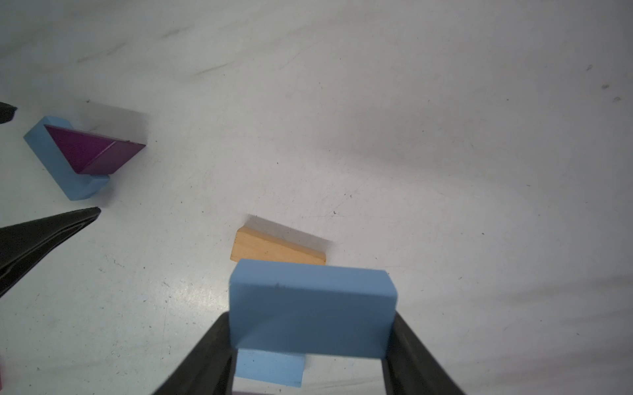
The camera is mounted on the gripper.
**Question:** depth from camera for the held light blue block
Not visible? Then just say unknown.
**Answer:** roughly 79 millimetres

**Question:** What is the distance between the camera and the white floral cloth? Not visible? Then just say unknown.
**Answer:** unknown

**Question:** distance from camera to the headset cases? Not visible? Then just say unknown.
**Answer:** unknown

